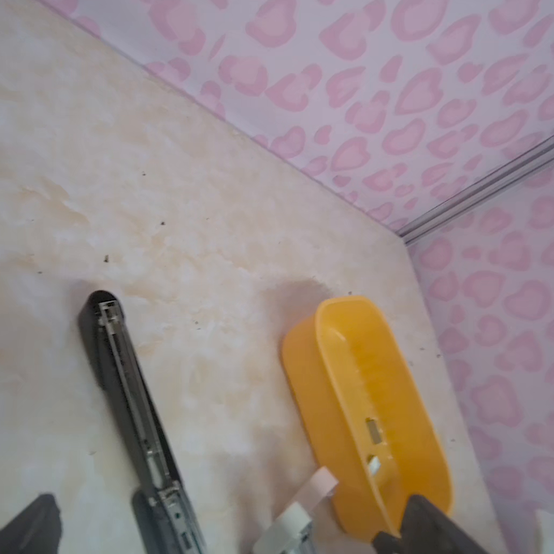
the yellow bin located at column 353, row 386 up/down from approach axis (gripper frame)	21 cm down
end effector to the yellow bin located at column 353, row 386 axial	32 cm
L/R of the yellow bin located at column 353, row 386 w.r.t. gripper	Right
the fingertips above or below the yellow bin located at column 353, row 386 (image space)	Below
